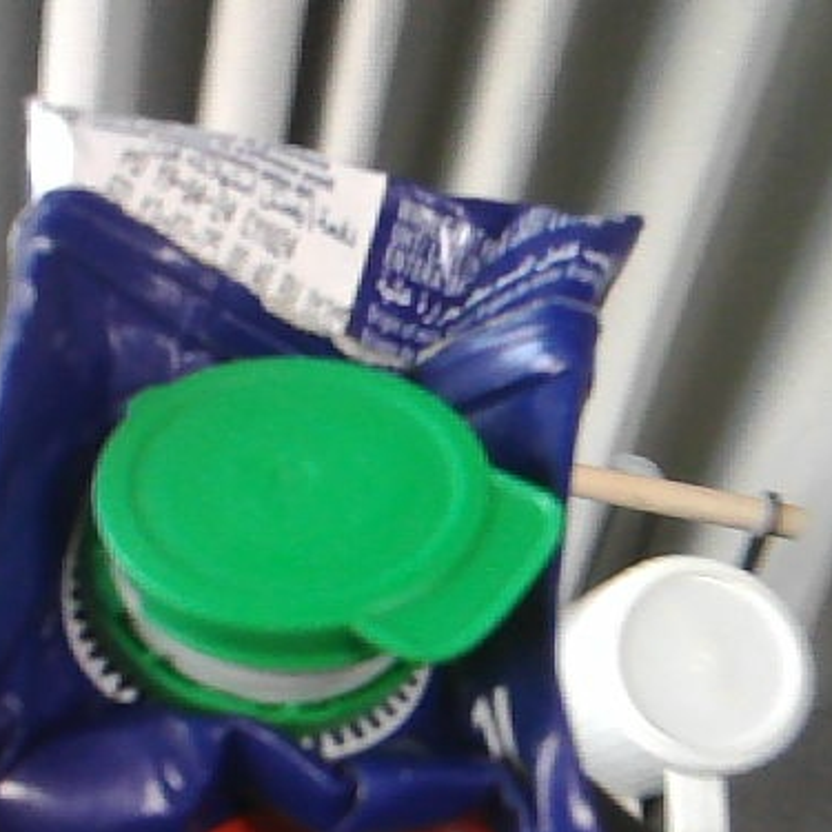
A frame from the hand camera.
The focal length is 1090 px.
Input: For someone standing behind the camera and facing the same way, is the green cap located at (305, 515) to their left or right of the mug?
Output: left
Input: Suppose the mug stays put and the green cap located at (305, 515) gets nudged away from it. Seen from the camera, does the green cap located at (305, 515) slide right or left?
Output: left
Input: If you set aside whichever of the mug and the green cap located at (305, 515) is farther from the camera, is the green cap located at (305, 515) what remains?
Output: yes
